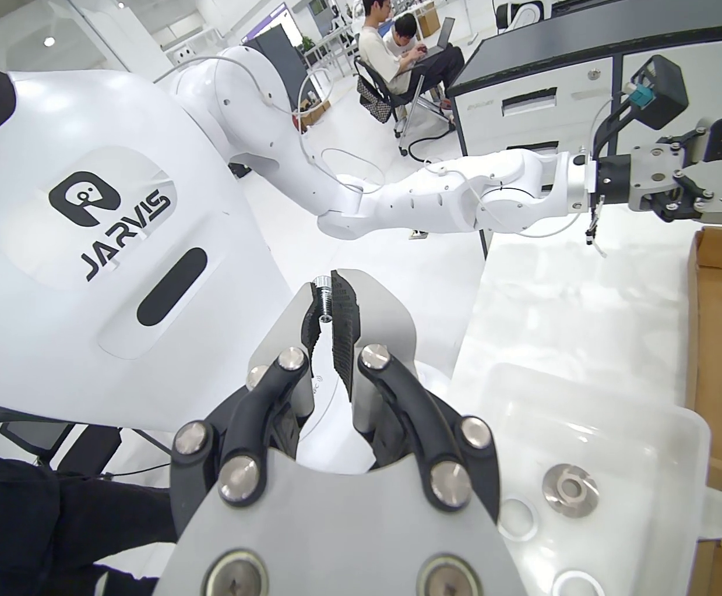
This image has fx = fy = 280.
### How much distance separates the camera from point 43,235?
Close to 13.9 cm.

### How far away does point 114,86 sit from the point where this was shot?
About 18.6 cm from the camera.

### Camera distance of point 129,141?
16.8 cm, roughly.

### Calculate the distance from point 83,240 to point 260,377.
Close to 16.0 cm.

### Point 83,240 is how far from the camera?
About 15.1 cm from the camera.

### Give me the depth of point 260,377.
Its depth is about 8.3 cm.

### Is point 196,349 located more distant from the camera compared to point 611,401? Reply YES or NO.
NO

